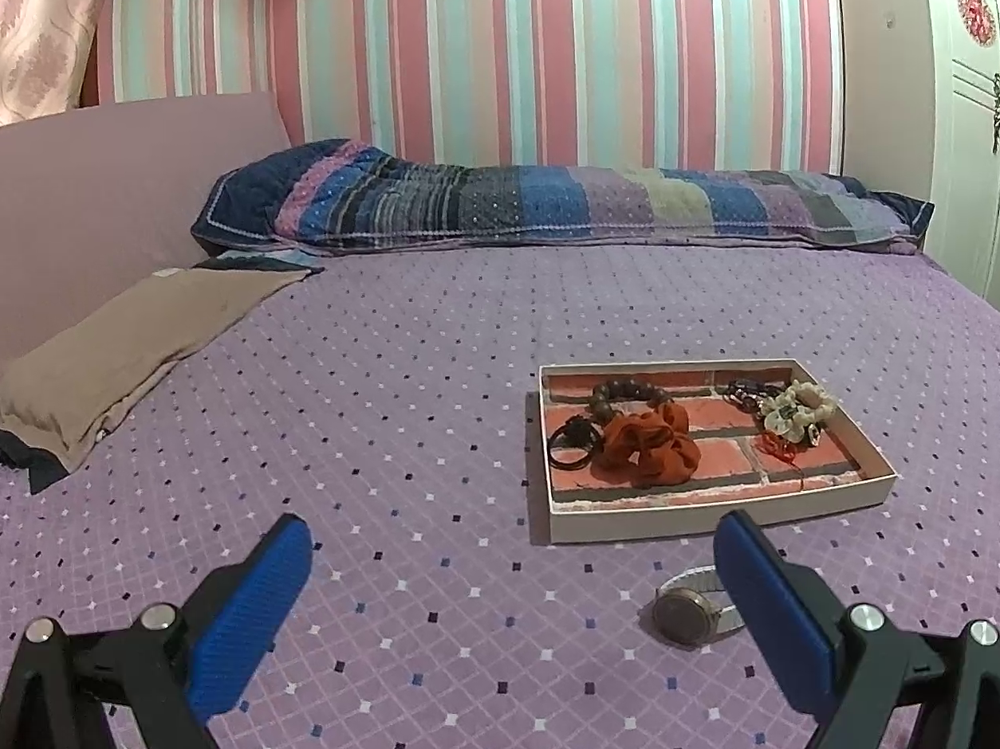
is the orange scrunchie near [648, 445] thinner than 8 inches across
Yes or no?
Yes

What is the direct line distance between the orange scrunchie near [648, 445] and the tan cloth near [116, 352]?
Around 32.1 inches

How far is the tan cloth near [116, 352] from where the picture was taken?
Around 24.8 inches

Depth estimate for the orange scrunchie near [648, 445], please.
Around 16.1 inches

